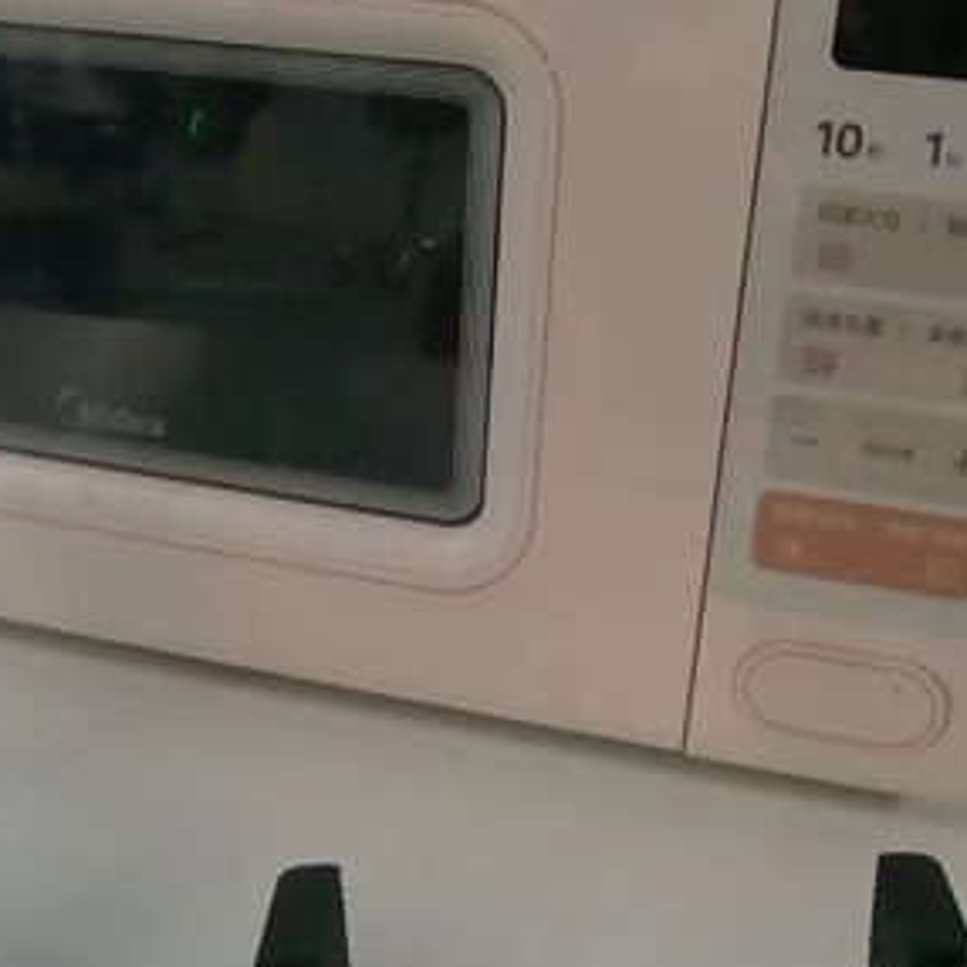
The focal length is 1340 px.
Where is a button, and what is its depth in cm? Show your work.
Location: (830, 694)
Opposite edges: (740, 677), (946, 715)
Apparent size = sqrt((946 - 740)^2 + (715 - 677)^2) = 209 px
Actual size: about 5.6 cm
Distance from the camera = focal length * actual size / apparent size = 1340 * 5.6 / 209 = 35.9 cm
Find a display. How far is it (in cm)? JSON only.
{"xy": [911, 18], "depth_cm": 29.8}
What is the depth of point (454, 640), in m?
0.389
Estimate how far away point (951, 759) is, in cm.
36.6
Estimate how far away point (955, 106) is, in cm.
30.2
